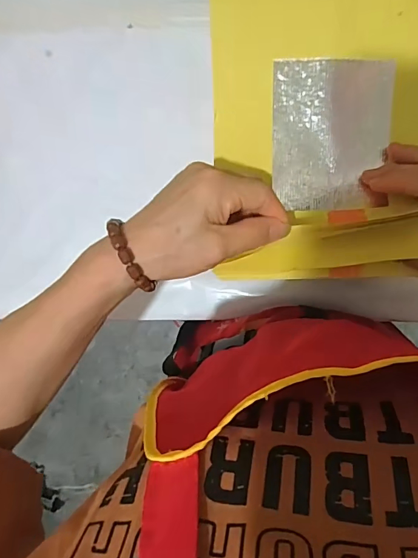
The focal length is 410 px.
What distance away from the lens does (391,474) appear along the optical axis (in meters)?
0.17

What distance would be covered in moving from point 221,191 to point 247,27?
0.15 metres

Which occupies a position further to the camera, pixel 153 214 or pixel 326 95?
pixel 326 95

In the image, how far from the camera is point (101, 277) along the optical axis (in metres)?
0.26

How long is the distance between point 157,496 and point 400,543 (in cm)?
10.5

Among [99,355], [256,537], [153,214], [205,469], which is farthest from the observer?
[99,355]

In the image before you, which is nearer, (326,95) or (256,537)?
(256,537)

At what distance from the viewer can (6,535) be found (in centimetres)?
22.2

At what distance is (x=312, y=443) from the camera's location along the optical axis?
190 millimetres

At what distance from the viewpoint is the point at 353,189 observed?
1.027 feet

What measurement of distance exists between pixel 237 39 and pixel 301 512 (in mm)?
316

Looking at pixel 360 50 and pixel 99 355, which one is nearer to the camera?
pixel 360 50

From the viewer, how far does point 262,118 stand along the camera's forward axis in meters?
0.34

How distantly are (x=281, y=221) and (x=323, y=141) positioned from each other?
84mm

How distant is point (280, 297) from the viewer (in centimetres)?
46.2

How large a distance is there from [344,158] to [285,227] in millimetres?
84

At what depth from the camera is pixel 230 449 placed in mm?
190

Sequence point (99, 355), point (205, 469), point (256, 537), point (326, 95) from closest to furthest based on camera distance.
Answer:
point (256, 537), point (205, 469), point (326, 95), point (99, 355)

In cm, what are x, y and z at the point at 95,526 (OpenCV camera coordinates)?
(-4.9, 11.0, 17.8)

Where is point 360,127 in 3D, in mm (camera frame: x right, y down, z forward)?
(117, -114, 315)

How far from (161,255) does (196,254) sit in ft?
0.07

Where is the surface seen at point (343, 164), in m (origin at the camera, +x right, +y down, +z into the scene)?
(0.105, -0.087, 0.317)

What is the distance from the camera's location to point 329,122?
318 millimetres
